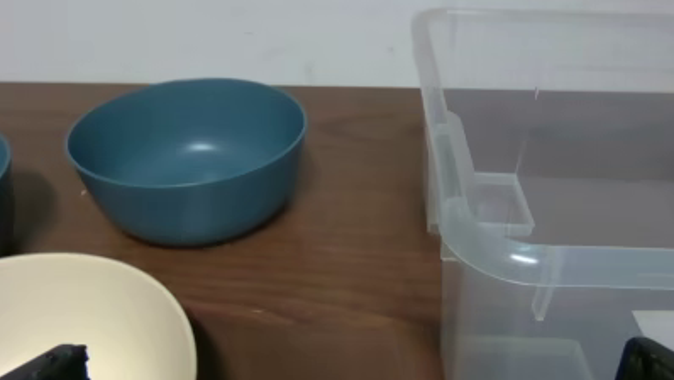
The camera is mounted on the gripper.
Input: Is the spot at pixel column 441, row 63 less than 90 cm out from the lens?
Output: yep
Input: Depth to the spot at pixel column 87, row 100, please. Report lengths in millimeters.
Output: 577
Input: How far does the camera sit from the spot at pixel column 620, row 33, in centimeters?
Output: 37
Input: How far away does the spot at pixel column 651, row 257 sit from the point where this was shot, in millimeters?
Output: 169
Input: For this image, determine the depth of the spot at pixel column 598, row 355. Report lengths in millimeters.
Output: 195
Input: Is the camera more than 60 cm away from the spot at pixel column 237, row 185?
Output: nope
